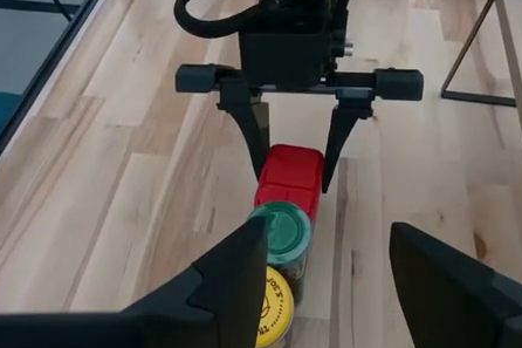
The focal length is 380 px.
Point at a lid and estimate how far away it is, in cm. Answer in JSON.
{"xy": [276, 314], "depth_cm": 21.7}
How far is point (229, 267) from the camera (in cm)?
7.3
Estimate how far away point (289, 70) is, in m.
0.232
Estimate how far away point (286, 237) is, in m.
0.244
